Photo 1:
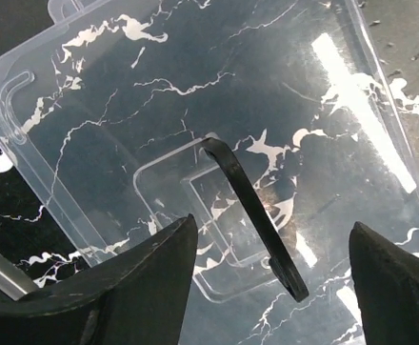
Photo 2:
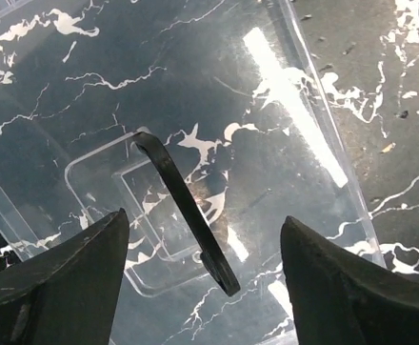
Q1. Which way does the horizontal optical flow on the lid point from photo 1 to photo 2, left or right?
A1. left

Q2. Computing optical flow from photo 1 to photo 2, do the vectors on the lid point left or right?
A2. left

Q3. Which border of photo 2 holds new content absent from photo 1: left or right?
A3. right

